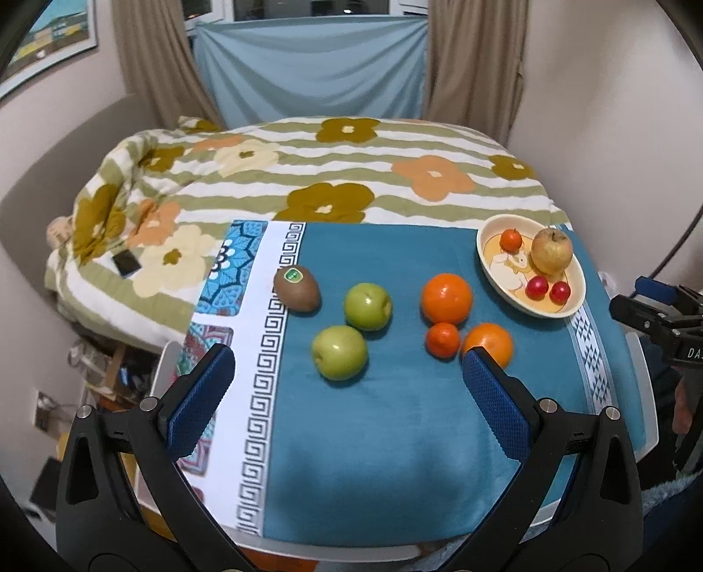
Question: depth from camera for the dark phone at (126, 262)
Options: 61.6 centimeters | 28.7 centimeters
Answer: 61.6 centimeters

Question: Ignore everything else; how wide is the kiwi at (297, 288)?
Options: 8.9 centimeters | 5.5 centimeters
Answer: 5.5 centimeters

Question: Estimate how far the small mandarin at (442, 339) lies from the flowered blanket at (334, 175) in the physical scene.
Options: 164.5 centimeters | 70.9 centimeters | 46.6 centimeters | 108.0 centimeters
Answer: 70.9 centimeters

